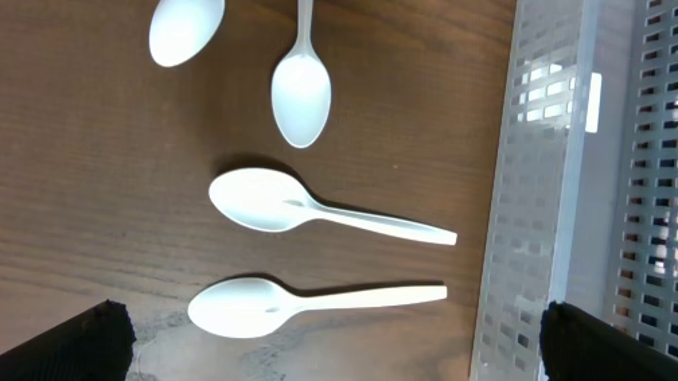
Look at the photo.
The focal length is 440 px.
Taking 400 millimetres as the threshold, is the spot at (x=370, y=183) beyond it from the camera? No.
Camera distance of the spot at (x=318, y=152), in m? 0.283 metres.
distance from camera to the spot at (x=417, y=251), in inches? 11.9 inches.
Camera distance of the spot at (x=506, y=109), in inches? 12.1 inches.
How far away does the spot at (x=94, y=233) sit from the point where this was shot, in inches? 10.0 inches.
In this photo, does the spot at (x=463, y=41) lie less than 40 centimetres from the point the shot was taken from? Yes.
